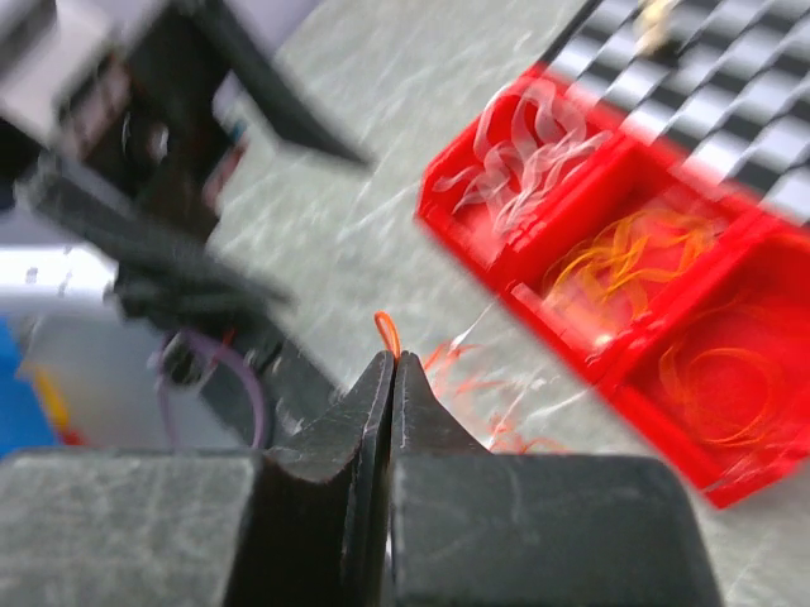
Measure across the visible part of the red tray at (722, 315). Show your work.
Real span ≈ 17.8 cm
Edges: (568, 362), (731, 190)
Span in the image = √((731 - 568)² + (362 - 190)²) = 237 px
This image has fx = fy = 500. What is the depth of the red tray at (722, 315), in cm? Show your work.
Depth = focal length × real span / span in the image = 500 × 17.8 / 237 = 37.6 cm
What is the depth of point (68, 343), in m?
0.69
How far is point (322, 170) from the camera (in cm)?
62.1
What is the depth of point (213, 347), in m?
0.58
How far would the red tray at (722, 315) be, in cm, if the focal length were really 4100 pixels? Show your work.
Depth = focal length × real span / span in the image = 4100 × 17.8 / 237 = 307.9 cm
